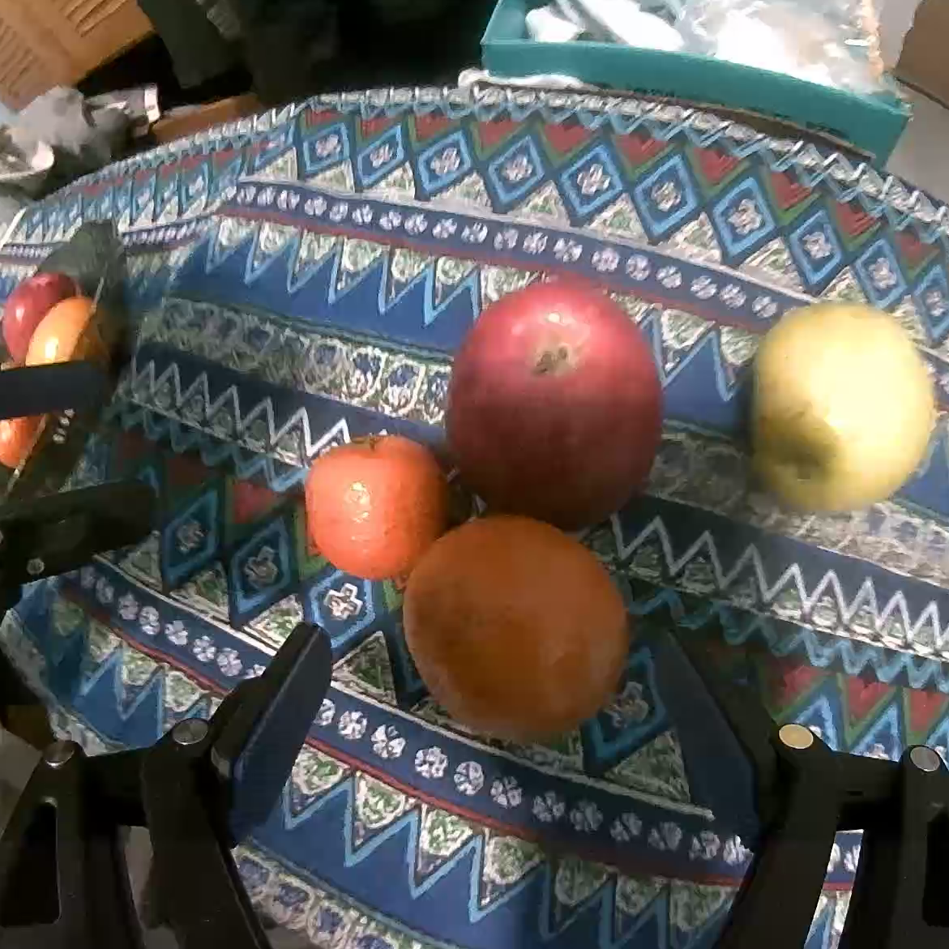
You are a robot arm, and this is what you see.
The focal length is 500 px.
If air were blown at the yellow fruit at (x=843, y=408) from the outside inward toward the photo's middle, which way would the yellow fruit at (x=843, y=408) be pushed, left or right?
Left.

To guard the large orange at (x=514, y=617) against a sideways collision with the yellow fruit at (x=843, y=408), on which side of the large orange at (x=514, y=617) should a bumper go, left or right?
Right.

